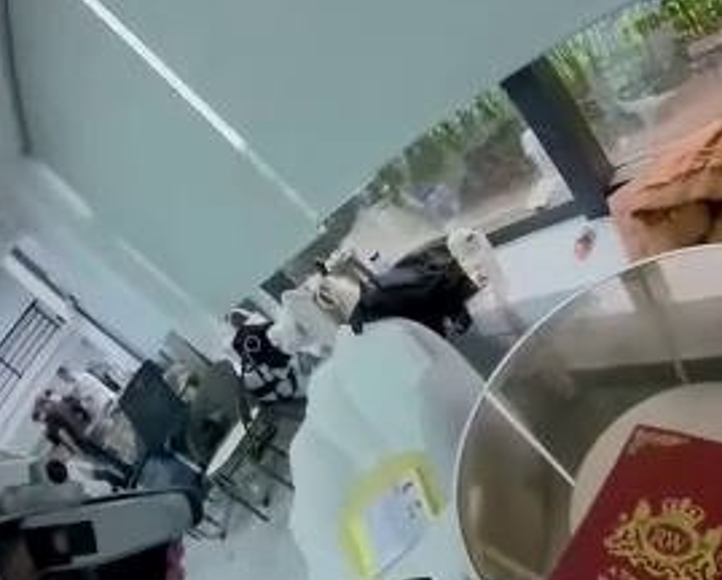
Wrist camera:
What's the depth of the spot at x=242, y=334 in this frame?
=> Roughly 2.19 meters from the viewpoint.
Give the depth of the spot at x=683, y=119 relative to the camera.
=> Roughly 0.75 meters.
Tell which is farther away: the spot at x=253, y=154 or the spot at x=323, y=55.
=> The spot at x=253, y=154 is more distant.
Please report the distance between the lens and the spot at x=543, y=71.
=> Its depth is about 0.78 meters.
